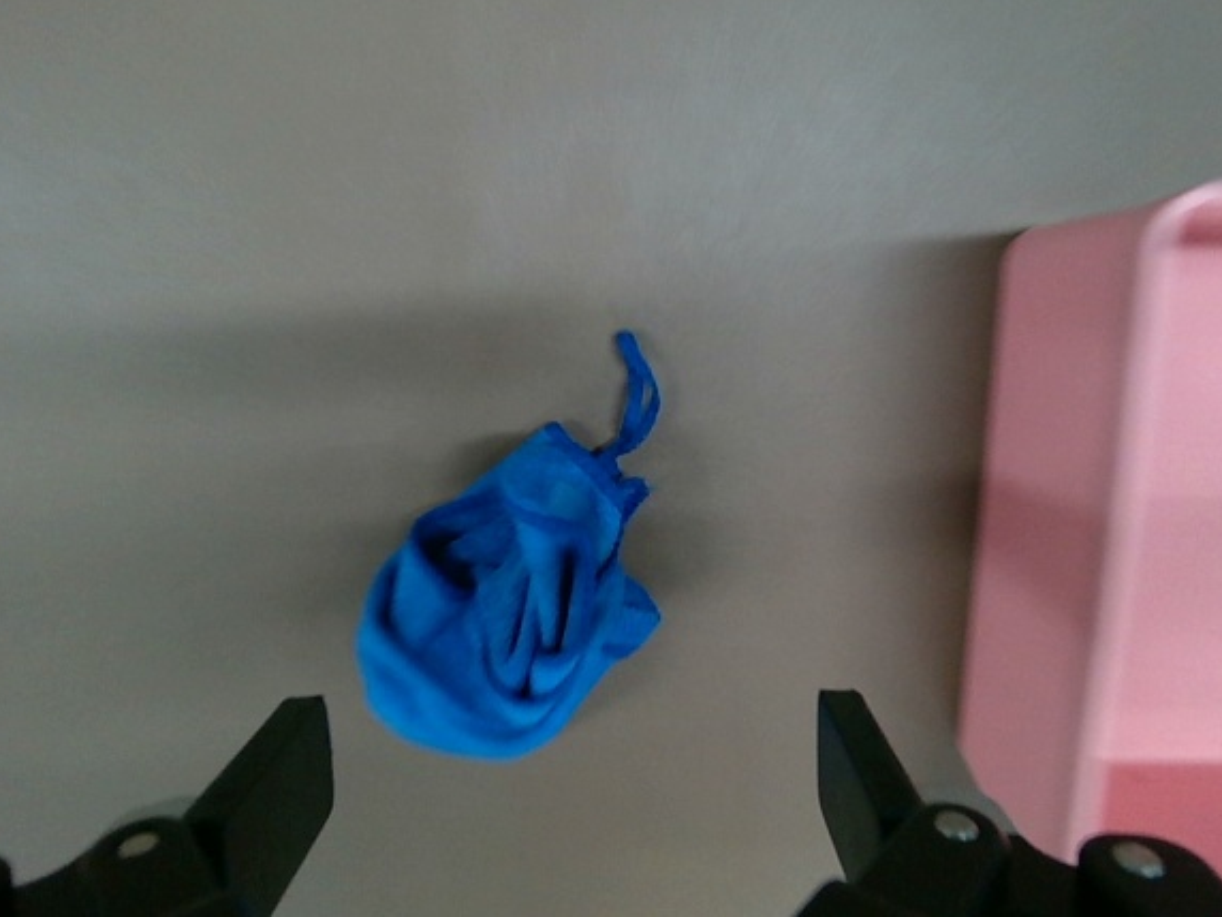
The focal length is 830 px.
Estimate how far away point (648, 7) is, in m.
0.267
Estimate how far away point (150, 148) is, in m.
0.274
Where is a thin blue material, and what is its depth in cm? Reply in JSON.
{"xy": [507, 605], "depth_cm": 26.0}
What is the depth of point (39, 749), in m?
0.322
